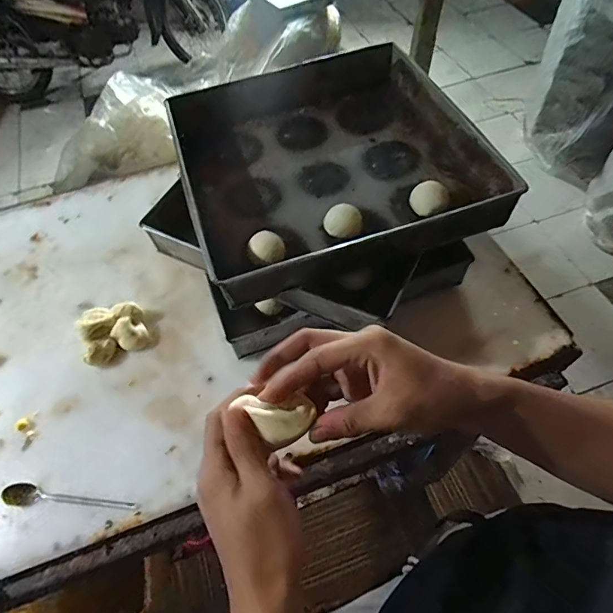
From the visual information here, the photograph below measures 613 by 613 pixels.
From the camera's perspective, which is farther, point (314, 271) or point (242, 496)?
point (314, 271)

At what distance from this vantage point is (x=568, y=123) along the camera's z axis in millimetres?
2100

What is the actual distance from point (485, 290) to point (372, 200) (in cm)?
25.4

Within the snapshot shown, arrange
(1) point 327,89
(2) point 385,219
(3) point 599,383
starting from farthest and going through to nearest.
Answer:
(3) point 599,383
(1) point 327,89
(2) point 385,219

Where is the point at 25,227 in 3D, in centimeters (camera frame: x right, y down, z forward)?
(-57.8, -16.2, 87.5)

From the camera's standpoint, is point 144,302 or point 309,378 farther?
point 144,302

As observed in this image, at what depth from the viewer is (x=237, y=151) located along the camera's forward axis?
72.7cm

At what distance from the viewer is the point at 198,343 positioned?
0.71 metres

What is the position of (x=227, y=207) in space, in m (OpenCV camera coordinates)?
(-0.127, -0.158, 0.682)

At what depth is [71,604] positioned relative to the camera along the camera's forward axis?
92.5 cm

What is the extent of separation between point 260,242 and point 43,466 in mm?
450

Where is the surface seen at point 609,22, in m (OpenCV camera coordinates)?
(1.274, -1.194, 1.815)

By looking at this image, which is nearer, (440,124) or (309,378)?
(309,378)

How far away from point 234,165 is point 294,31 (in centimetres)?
216.5

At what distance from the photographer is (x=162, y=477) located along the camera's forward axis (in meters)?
0.60

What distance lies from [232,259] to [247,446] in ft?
1.24

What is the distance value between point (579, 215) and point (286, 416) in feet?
7.08

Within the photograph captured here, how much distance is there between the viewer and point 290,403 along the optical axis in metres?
0.33

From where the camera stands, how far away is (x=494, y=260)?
0.76 m

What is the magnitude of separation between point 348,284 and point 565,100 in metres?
2.04

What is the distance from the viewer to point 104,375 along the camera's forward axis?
672mm

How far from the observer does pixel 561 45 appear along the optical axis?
1972 mm

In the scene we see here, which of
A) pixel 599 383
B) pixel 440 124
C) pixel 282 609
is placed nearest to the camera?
pixel 282 609
